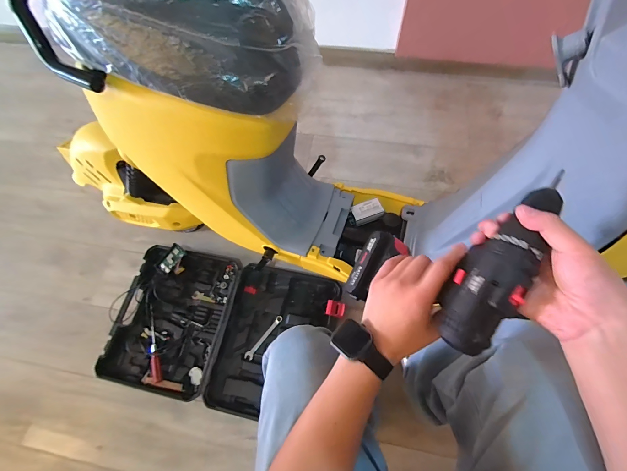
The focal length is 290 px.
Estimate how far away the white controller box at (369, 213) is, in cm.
79.8
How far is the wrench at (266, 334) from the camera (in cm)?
88.0
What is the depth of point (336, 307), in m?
0.857
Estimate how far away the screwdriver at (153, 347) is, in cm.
86.5
